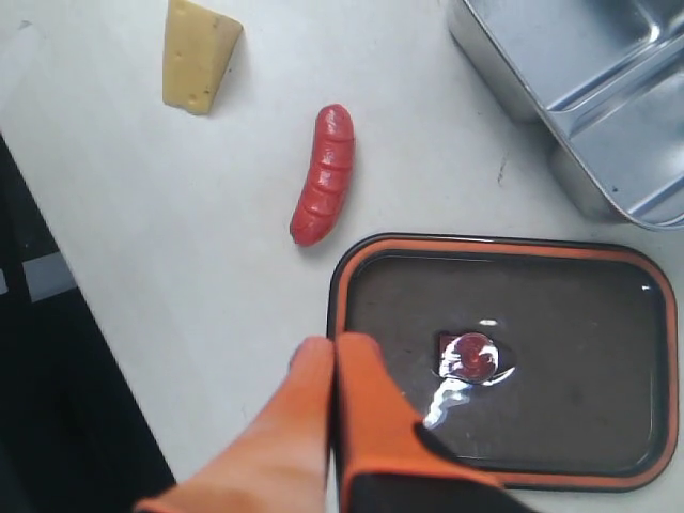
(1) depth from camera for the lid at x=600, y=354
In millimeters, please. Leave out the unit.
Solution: 346
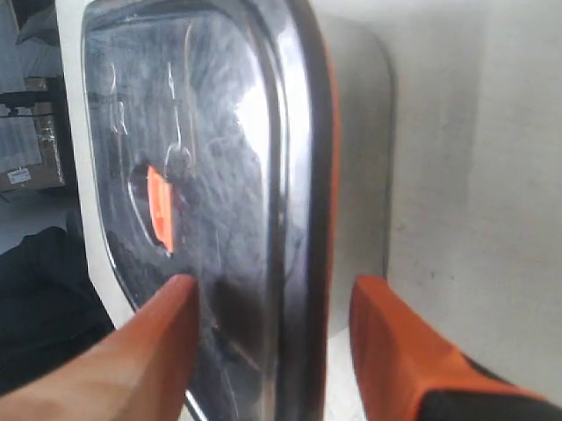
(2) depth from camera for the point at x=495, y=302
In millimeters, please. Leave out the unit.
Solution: 140
